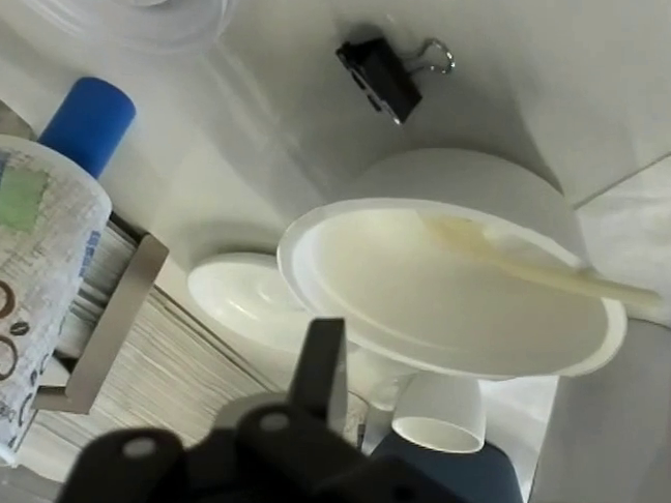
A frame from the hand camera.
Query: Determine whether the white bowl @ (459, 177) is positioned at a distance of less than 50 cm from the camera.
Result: Yes.
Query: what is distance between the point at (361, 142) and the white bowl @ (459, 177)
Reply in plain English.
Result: Roughly 6.7 cm in a straight line.
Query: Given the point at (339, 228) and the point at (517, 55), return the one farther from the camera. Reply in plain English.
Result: I'd go with the point at (339, 228).
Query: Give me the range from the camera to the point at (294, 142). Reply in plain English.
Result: It's about 35.4 cm away.
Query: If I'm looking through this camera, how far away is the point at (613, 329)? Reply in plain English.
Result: Maybe 30.8 cm.
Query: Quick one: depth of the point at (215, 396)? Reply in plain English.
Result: Depth: 59.2 cm.
